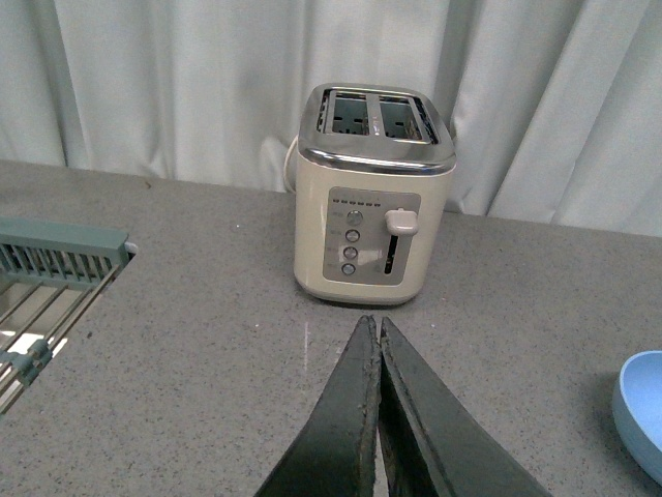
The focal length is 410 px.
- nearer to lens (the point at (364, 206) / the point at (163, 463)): The point at (163, 463).
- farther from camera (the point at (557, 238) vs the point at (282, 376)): The point at (557, 238).
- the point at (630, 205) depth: 62 cm.
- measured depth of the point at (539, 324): 47 cm.
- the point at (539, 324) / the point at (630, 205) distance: 30 cm.
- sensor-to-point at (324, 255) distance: 42 cm.
